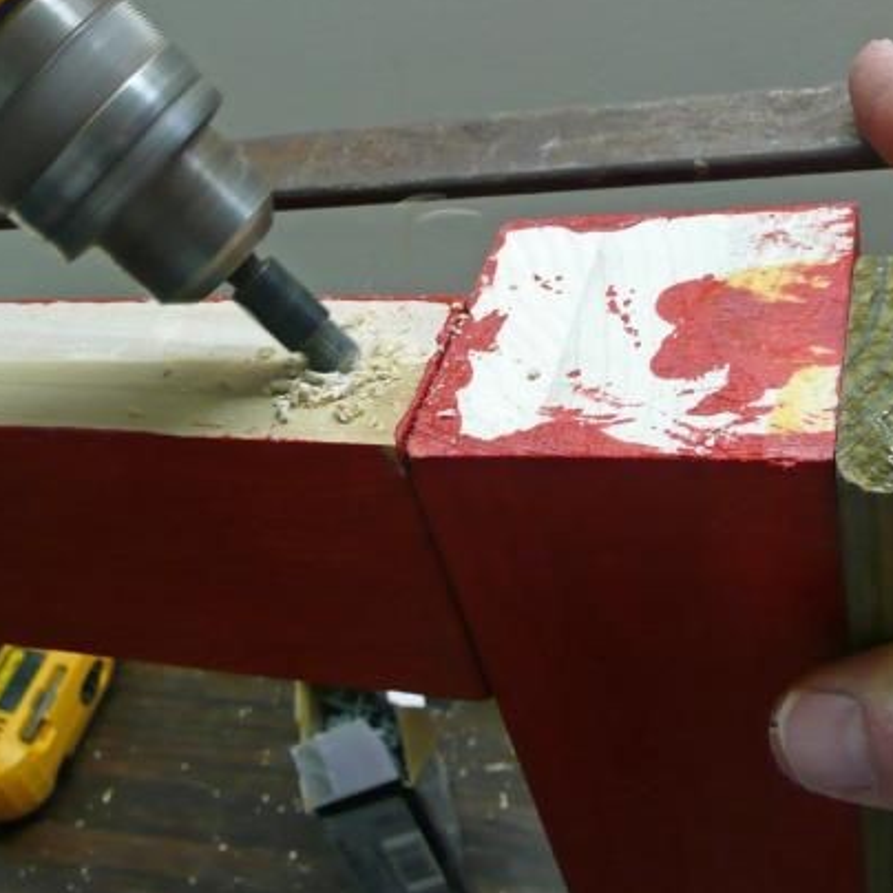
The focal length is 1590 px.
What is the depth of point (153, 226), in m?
0.283
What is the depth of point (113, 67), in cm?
27.2
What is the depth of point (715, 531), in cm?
26.1
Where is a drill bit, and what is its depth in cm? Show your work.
Location: (292, 314)
Endpoints: (239, 266), (352, 368)
Span in the image = √((352 - 239)² + (368 - 266)²) = 152 px
Physical span ≈ 2.9 cm
Depth = focal length × physical span / span in the image = 1590 × 2.9 / 152 = 30.3 cm
